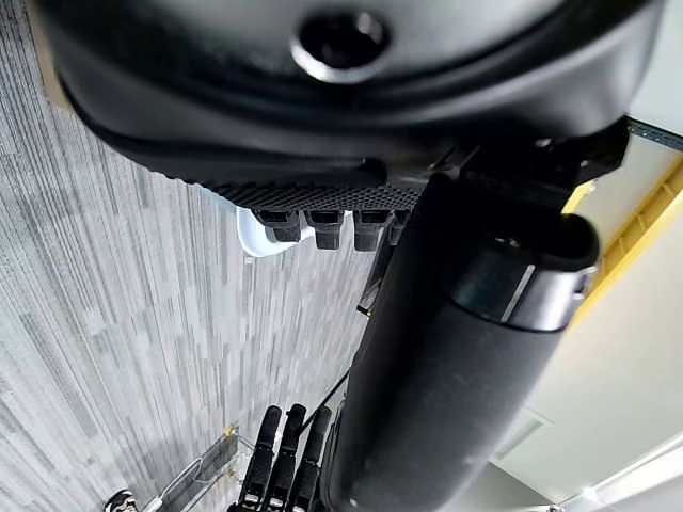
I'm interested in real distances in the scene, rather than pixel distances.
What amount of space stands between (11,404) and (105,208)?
19.10 inches

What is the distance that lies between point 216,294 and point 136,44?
1.157 m

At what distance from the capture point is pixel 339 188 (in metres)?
0.074

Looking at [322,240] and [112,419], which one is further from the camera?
[112,419]

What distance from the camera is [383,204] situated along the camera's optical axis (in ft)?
0.353

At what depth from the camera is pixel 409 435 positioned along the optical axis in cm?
6.5

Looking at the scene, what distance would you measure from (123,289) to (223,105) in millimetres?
939

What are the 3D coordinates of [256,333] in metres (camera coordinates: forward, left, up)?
(1.451, 0.446, -0.284)

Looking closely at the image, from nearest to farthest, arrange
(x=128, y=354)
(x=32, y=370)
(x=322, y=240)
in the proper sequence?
(x=322, y=240) < (x=32, y=370) < (x=128, y=354)

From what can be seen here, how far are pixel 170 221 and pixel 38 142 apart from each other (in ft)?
1.018

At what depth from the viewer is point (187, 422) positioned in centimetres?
130.8

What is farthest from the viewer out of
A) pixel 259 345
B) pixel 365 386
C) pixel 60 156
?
pixel 259 345

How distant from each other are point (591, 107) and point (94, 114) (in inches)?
2.99

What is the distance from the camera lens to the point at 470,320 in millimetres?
54

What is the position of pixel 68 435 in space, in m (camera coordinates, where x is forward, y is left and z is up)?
(0.861, 0.774, -0.445)

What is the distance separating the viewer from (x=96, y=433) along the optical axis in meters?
0.940

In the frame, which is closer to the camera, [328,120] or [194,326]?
[328,120]

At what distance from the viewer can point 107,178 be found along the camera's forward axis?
25.61 inches

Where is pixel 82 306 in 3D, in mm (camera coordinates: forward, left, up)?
(734, 623, -82)

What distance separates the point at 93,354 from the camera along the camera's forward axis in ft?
2.674

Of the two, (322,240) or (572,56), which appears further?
(322,240)

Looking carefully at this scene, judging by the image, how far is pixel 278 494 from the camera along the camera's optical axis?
0.242 metres

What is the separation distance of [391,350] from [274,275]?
4.393 feet
